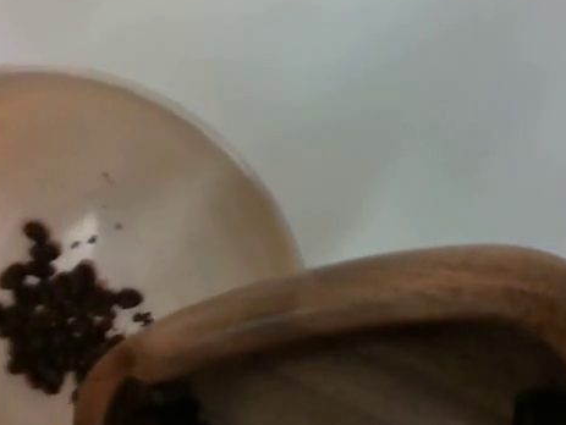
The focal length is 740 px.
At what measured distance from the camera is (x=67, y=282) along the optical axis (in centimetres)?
34.5

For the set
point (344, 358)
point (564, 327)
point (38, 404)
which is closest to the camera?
point (564, 327)

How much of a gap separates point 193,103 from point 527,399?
0.27 m

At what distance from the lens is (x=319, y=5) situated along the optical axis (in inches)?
14.32

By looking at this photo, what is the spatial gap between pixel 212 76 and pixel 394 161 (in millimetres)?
96

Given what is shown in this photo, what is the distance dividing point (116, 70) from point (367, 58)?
12.0cm

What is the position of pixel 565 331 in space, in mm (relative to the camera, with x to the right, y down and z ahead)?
(41, 17, 106)

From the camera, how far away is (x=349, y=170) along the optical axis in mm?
358

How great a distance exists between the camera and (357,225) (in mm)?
356

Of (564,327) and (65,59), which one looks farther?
(65,59)

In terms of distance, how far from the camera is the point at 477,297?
0.11m

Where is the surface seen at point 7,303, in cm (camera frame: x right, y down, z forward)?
(-12.3, 4.1, 34.3)

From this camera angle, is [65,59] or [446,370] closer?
[446,370]

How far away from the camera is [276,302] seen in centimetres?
11.9

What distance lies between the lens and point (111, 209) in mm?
347

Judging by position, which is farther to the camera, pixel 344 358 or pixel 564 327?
pixel 344 358

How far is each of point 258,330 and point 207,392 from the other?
2.5 cm

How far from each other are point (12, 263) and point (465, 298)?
27.9 centimetres

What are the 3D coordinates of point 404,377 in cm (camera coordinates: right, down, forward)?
(2.1, 2.9, 12.7)

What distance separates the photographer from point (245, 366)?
133 millimetres

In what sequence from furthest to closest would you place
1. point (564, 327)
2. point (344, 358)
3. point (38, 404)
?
point (38, 404) > point (344, 358) > point (564, 327)

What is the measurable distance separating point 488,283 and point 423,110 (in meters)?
0.26

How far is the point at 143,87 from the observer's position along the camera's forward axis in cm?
36.1
